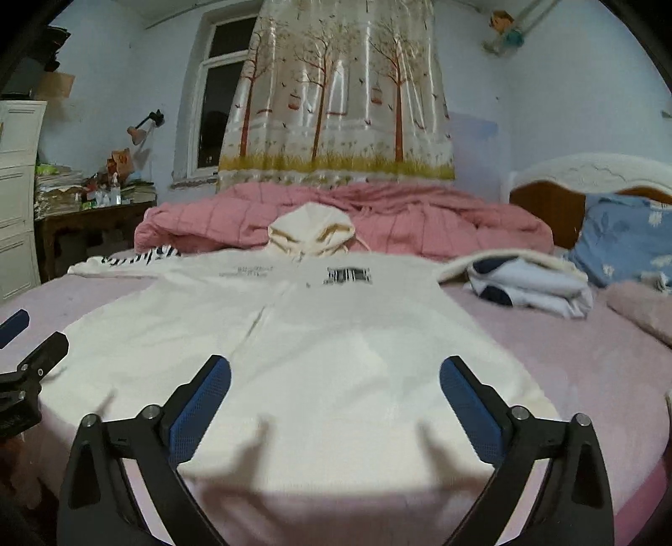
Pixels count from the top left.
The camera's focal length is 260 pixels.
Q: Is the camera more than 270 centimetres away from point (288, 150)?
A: nope
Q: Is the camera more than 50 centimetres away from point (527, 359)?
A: nope
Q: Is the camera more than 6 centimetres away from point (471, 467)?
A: yep
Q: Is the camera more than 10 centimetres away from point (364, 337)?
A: yep
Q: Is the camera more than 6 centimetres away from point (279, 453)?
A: yep
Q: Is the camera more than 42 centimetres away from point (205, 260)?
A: yep
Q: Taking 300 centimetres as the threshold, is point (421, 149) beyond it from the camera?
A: nope
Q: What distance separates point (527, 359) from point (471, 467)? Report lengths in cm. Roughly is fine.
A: Just about 19 centimetres.
